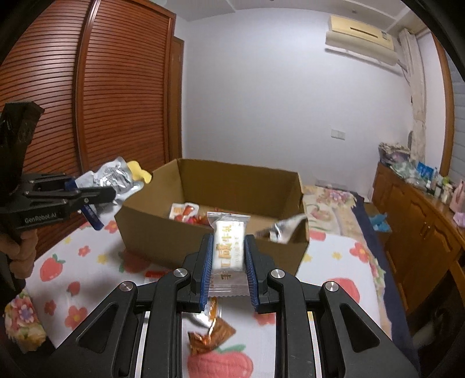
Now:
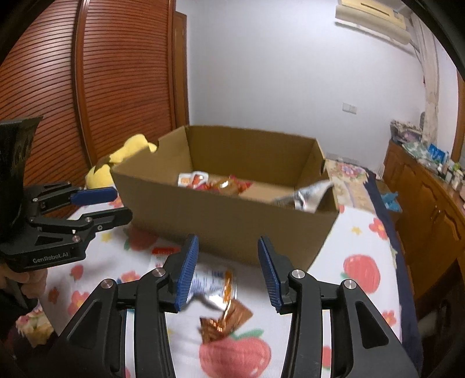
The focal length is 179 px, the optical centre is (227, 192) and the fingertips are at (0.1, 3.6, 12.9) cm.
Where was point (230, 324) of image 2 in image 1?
[215, 339]
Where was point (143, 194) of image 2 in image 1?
[139, 224]
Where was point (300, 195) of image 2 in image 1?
[276, 227]
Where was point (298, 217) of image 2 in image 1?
[272, 247]
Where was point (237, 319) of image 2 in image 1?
[221, 335]
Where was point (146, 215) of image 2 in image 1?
[140, 242]
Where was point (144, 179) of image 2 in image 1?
[139, 210]
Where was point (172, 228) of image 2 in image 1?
[164, 254]
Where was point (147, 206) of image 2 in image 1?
[141, 235]
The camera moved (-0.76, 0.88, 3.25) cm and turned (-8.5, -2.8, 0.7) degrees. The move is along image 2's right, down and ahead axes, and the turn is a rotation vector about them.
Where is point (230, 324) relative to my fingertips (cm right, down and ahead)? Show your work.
Same point in image 1: (215, 339)
Lens distortion: too large to triangulate
Estimated depth ≈ 15.7 cm
Right of the camera ≈ 0.3 cm
Down from the camera ≈ 14.4 cm
Offset = (right, down, depth) − fingertips = (0.3, 14.4, 15.7) − (0.1, 3.6, 12.9) = (0.2, 10.8, 2.8) cm
Is that point where the fingertips would close? no
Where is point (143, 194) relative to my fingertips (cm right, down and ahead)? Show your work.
Same point in image 1: (139, 224)
Lens distortion: too large to triangulate
Estimated depth ≈ 22.2 cm
Right of the camera ≈ -11.4 cm
Down from the camera ≈ 0.3 cm
Offset = (right, down, depth) − fingertips = (-11.4, 0.3, 22.2) − (0.1, 3.6, 12.9) = (-11.5, -3.3, 9.3) cm
Is that point where the fingertips would close? no
